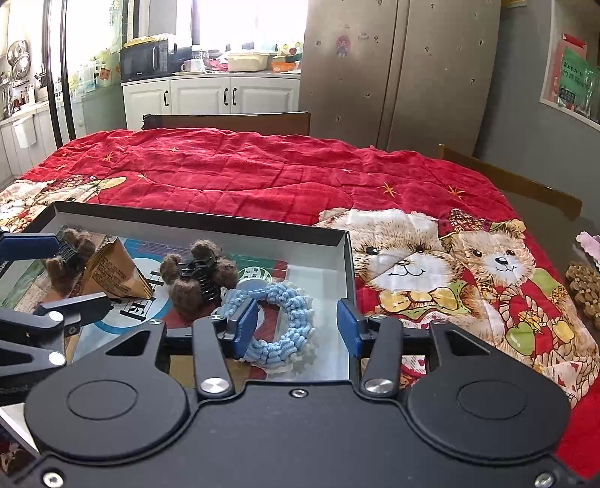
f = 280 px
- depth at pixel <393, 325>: 4 inches
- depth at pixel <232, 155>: 16 inches
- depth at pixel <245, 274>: 8 inches
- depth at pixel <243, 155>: 16 inches
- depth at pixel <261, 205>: 12 inches
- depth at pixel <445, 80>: 40 inches
